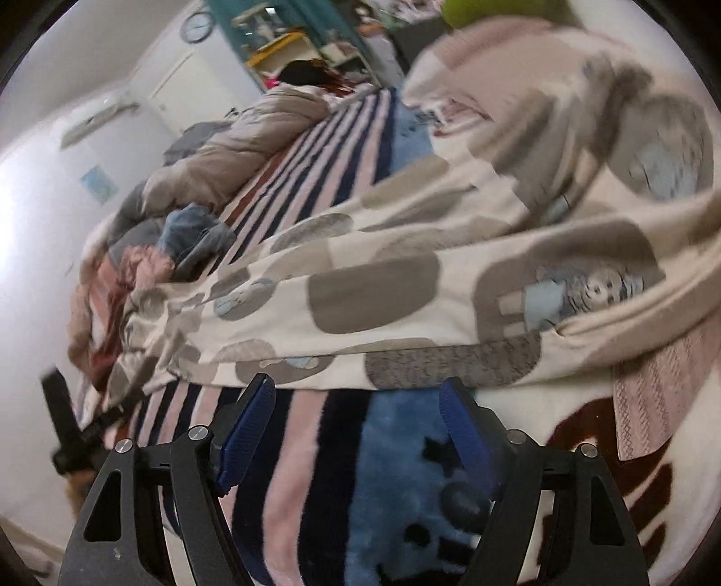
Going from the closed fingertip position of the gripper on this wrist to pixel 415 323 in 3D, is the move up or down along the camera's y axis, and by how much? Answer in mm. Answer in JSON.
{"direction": "up", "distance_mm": 26}

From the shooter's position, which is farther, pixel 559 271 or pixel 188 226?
pixel 188 226

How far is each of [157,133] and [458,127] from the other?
146.22 inches

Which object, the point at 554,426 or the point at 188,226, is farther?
the point at 188,226

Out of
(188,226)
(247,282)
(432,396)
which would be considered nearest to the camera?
(432,396)

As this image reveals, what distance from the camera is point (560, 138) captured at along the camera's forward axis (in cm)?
11.6

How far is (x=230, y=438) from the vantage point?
70 millimetres

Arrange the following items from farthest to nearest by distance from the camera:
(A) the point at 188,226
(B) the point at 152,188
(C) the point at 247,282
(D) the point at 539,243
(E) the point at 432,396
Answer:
(B) the point at 152,188, (A) the point at 188,226, (C) the point at 247,282, (E) the point at 432,396, (D) the point at 539,243

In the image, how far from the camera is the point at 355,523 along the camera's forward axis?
11.8 cm

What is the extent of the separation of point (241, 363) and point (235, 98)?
3364 mm

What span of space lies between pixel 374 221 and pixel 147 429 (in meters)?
0.394

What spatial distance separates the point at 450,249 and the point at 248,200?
662 mm

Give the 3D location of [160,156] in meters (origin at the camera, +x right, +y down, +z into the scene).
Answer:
(-2.286, -1.787, 2.324)

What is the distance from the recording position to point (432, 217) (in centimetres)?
20.9

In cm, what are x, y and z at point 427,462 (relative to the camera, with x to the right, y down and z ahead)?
(3.9, 8.1, 12.5)

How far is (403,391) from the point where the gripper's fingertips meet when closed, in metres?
0.043

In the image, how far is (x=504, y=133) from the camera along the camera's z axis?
0.211 meters

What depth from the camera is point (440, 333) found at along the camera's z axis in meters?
0.160

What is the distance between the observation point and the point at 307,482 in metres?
0.146

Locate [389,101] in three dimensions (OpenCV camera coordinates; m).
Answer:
(0.114, -0.662, 0.709)

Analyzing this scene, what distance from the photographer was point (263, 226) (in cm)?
47.6

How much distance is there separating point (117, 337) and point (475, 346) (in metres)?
0.731

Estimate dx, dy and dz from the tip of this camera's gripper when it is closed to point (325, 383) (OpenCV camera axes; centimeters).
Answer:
(-2.1, 1.7, 5.9)

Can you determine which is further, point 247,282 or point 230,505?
point 247,282

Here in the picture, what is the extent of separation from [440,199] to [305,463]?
0.773 feet

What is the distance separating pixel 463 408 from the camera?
0.282ft

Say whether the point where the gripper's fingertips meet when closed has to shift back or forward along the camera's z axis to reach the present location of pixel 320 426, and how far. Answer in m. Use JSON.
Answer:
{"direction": "forward", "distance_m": 0.039}
